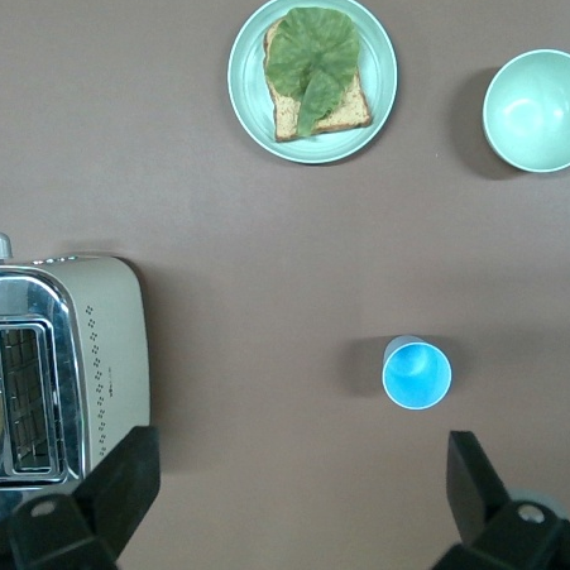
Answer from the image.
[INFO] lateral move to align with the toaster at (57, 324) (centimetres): left: 24
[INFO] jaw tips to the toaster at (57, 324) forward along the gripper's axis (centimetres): 28
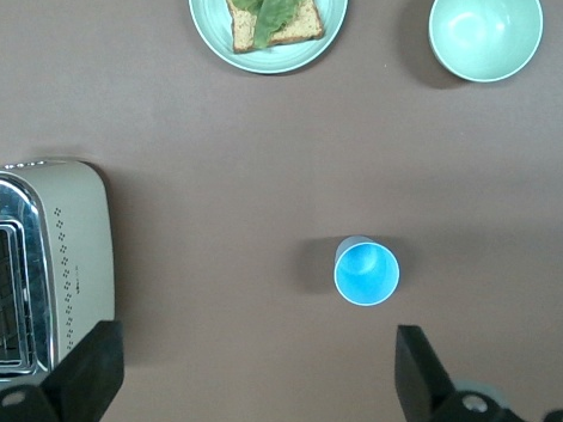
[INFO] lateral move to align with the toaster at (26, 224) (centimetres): left: 25
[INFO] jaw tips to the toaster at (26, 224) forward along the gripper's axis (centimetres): 28
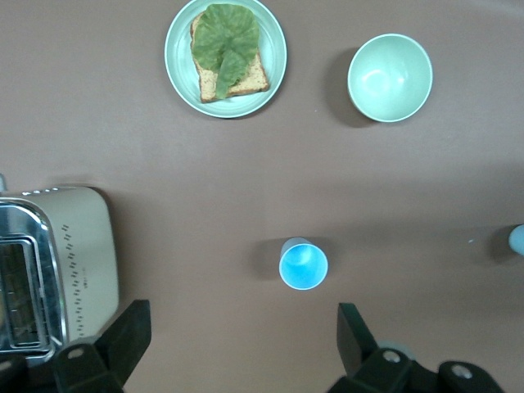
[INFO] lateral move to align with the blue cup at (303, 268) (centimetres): right: 8
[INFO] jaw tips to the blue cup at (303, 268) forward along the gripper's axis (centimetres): 40
